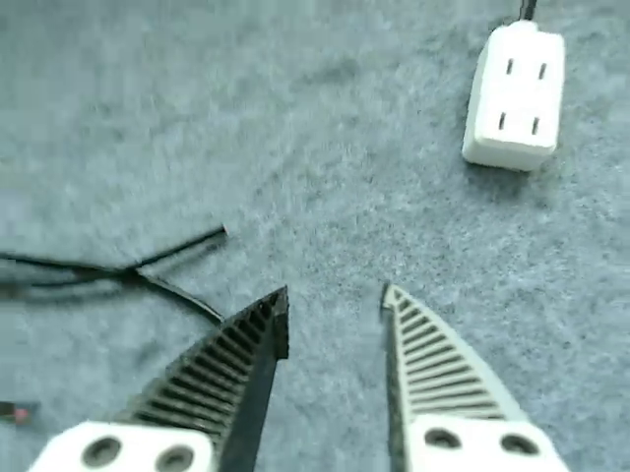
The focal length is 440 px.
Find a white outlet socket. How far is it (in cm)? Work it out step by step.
Location: (514, 95)
Edge pixels: (506, 167), (528, 22)
Apparent size = sqrt((528 - 506)^2 + (167 - 22)^2) = 147 px
Physical size ≈ 5.9 cm
Distance from the camera = focal length * physical size / apparent size = 440 * 5.9 / 147 = 17.7 cm
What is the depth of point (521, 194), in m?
0.17
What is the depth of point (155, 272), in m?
0.19
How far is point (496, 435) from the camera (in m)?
0.07
